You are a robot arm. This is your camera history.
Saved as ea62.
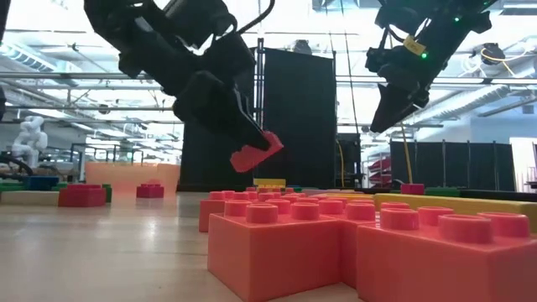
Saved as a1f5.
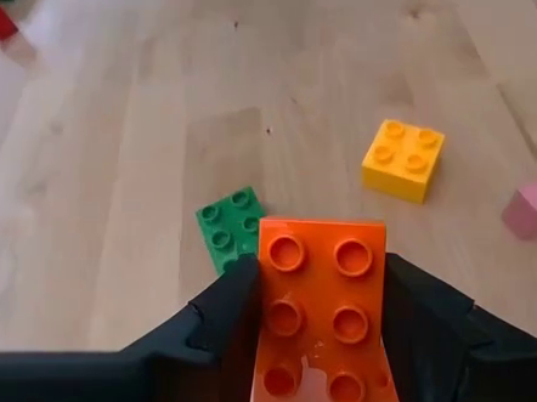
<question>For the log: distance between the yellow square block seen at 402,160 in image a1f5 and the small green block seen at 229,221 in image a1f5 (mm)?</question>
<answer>Roughly 89 millimeters in a straight line.</answer>
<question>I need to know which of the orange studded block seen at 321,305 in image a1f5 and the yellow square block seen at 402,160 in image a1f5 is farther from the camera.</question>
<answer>My answer is the yellow square block.</answer>
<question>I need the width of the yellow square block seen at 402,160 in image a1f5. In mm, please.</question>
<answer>32 millimeters wide.</answer>
